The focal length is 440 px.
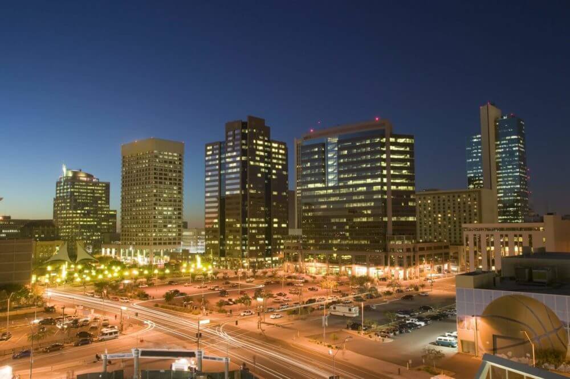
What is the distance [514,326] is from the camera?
43406mm

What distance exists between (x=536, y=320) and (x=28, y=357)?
52932 mm

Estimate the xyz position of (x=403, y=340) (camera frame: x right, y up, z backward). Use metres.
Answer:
(14.61, -18.70, -54.22)

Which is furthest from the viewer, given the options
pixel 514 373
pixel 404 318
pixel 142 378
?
pixel 404 318

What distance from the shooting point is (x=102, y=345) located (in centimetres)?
5272

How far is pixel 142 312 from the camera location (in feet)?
247

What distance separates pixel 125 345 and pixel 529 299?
44794 millimetres

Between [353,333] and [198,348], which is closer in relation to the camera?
[198,348]

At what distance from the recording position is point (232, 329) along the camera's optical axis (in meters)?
60.4

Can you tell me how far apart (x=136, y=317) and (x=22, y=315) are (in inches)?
869

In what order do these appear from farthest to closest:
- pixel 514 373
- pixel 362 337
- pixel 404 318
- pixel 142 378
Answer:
pixel 404 318 → pixel 362 337 → pixel 142 378 → pixel 514 373

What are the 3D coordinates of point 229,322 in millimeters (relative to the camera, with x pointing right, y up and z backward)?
(-8187, -19896, -65312)

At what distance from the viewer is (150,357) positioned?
118ft

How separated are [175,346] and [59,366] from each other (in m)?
11.9

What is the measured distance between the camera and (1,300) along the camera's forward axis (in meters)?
76.0

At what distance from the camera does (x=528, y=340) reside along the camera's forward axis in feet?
137

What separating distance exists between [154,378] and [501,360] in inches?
1146

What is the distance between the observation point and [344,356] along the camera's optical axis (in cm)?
4694

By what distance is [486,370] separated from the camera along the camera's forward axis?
15.9 metres

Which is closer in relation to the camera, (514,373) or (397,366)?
(514,373)

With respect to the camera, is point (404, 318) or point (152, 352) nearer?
point (152, 352)

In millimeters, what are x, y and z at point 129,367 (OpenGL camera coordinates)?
(-15155, -17316, -42656)

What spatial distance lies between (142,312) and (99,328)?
1407 centimetres
